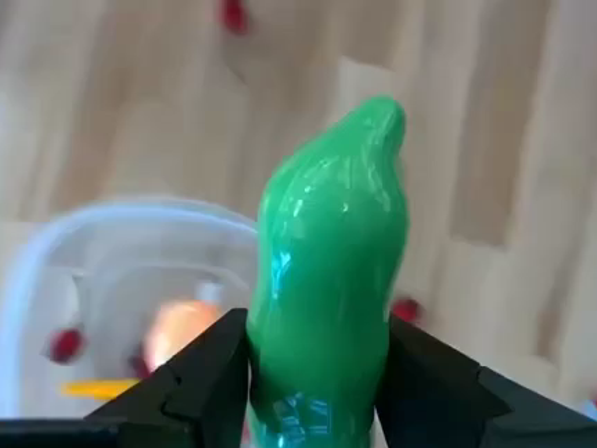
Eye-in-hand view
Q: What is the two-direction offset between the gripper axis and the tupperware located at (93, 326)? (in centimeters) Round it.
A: 12 left; 8 down
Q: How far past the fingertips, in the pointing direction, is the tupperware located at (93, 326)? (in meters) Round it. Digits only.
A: 0.15
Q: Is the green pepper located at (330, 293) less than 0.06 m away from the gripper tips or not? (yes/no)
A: Yes
